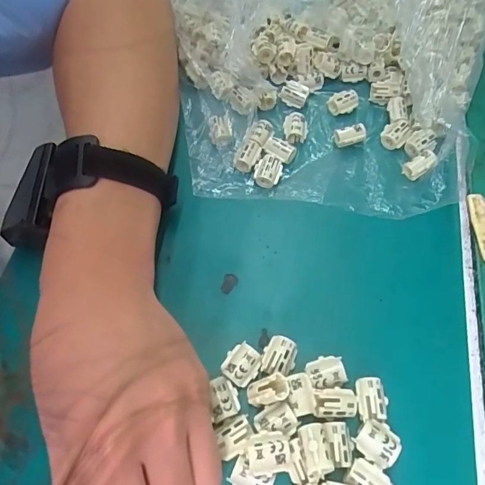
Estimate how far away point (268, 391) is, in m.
0.228
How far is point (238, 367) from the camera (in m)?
0.244
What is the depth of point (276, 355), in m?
0.242
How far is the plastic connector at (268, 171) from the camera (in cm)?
31.4
